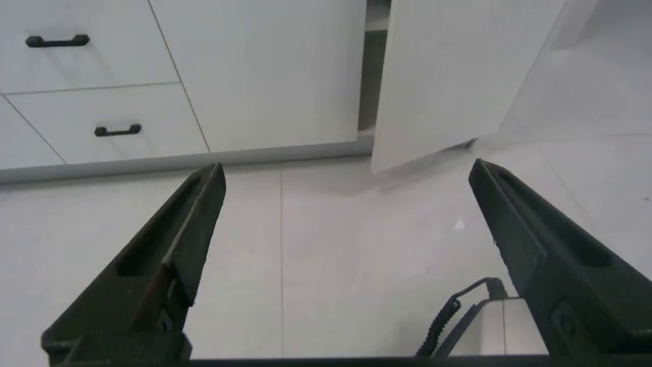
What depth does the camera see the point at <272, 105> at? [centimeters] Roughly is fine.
around 77 centimeters
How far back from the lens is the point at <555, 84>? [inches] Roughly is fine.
around 50 inches
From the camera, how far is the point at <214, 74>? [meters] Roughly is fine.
around 0.69 meters
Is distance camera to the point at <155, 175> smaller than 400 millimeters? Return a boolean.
false
